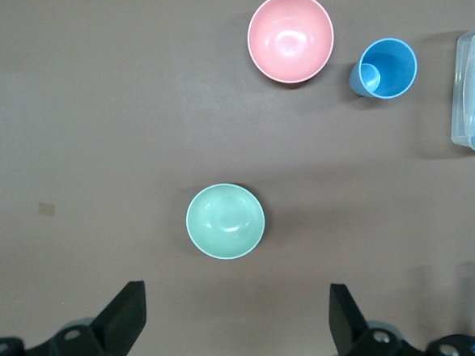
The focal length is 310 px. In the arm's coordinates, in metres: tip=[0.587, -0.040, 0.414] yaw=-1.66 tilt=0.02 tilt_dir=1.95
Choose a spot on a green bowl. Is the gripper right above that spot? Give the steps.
Green bowl: pixel (225, 215)
Going straight down, the gripper lands at: (258, 179)
Gap right in the picture ≈ -0.061 m
Gap up in the picture ≈ -0.067 m
Picture right, in the arm's axes = (cos(yaw), sin(yaw)) = (cos(-1.66), sin(-1.66)) = (-0.089, -0.996)
Picture up, in the arm's axes = (-sin(yaw), cos(yaw)) = (0.996, -0.089)
Move = gap right × picture right + gap up × picture up = -0.061 × (-0.089, -0.996) + (-0.067) × (0.996, -0.089) = (-0.061, 0.067) m
Goal = tip + move = (0.587, -0.040) + (-0.061, 0.067) = (0.526, 0.027) m
Distance to move = √((-0.061)² + 0.067²) = 0.091 m
Lined up (within 0.02 m)? 0.091 ≥ 0.02, so no
